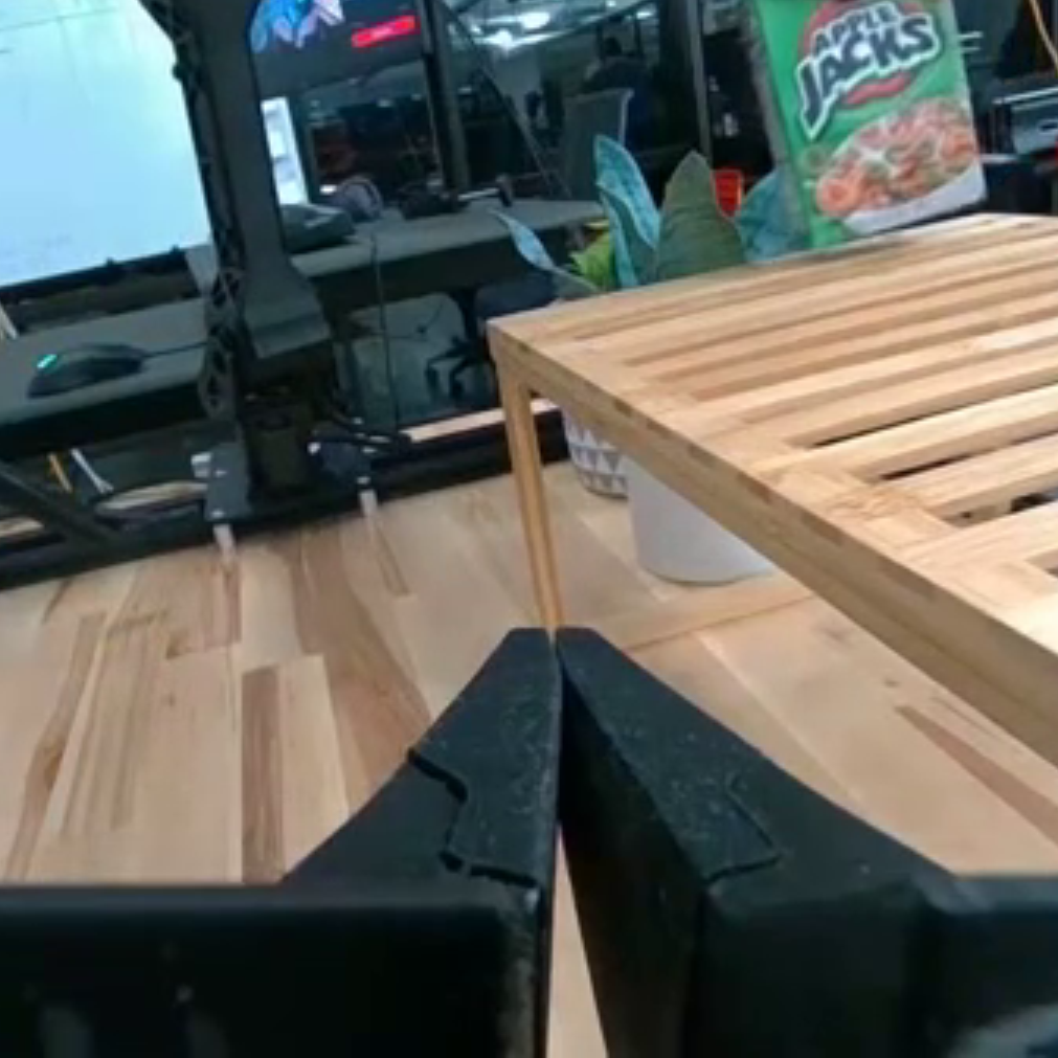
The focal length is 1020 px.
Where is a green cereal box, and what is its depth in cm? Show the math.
Location: (861, 54)
Opposite edges: (769, 102), (959, 61)
Apparent size = √((959 - 769)² + (102 - 61)²) = 194 px
Actual size ≈ 7.9 cm
Distance from the camera = focal length × actual size / apparent size = 1020 × 7.9 / 194 = 41.5 cm
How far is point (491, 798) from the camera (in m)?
0.068
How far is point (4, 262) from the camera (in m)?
3.430
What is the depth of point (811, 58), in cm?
41.8
